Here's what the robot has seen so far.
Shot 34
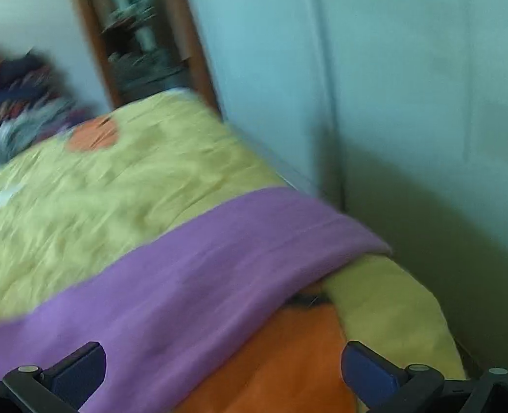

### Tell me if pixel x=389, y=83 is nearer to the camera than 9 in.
no

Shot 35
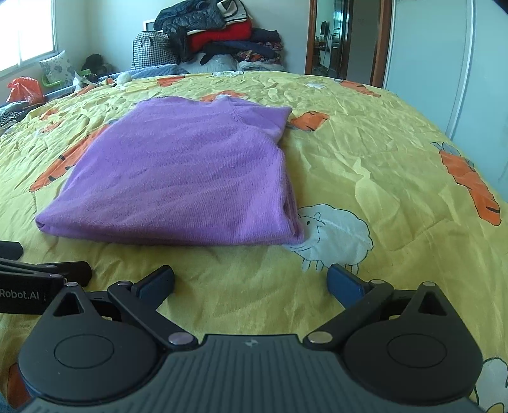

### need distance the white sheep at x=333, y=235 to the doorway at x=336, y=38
approximately 175.9 in

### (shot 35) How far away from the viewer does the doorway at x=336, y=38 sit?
approximately 122.6 in

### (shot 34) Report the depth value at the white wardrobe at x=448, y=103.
approximately 14.8 in

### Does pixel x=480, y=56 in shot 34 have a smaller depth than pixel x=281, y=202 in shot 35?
no

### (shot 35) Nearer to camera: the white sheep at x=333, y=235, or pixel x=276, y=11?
the white sheep at x=333, y=235

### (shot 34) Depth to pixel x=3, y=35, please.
approximately 65.2 in

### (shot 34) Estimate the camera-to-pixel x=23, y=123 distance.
approximately 64.0 in

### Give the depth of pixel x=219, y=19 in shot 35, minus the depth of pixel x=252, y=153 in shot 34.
43.9 in

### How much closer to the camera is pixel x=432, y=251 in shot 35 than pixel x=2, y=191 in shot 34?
10.9 in

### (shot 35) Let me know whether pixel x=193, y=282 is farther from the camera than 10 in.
no

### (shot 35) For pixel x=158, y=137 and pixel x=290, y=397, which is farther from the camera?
pixel x=158, y=137

